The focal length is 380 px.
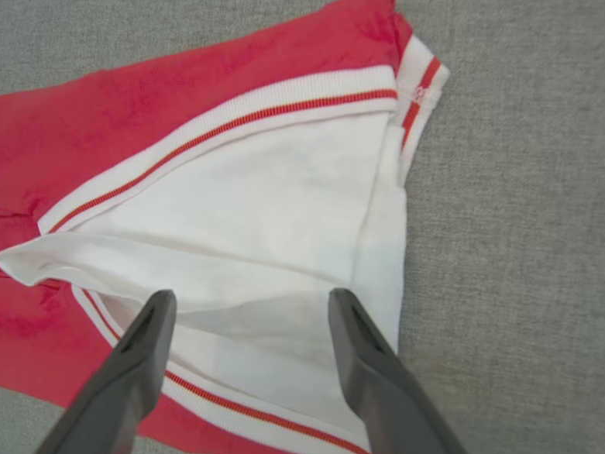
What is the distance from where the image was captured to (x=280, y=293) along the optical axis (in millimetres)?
131

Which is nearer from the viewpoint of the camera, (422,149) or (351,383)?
(351,383)

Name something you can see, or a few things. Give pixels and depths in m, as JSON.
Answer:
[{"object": "white fabric", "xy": [252, 227], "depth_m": 0.140}]

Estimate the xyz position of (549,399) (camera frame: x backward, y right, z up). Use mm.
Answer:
(-130, 80, -57)

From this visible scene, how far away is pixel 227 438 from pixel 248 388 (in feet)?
0.080

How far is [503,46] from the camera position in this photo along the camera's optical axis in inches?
5.78

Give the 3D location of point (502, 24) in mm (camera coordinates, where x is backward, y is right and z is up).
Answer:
(-148, 68, 69)

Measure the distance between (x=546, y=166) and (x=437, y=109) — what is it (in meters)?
0.040

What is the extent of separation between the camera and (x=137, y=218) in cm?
14.6

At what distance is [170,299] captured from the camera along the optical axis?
94 mm

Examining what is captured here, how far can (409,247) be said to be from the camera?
0.142 metres

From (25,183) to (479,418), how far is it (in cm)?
21.3

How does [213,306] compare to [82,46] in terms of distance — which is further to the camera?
[82,46]

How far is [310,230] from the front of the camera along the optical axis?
0.451 feet

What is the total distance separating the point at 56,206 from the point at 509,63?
0.608ft

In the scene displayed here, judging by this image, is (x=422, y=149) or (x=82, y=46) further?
(x=82, y=46)

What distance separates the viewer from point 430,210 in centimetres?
14.3

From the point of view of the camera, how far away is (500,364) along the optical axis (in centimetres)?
13.4
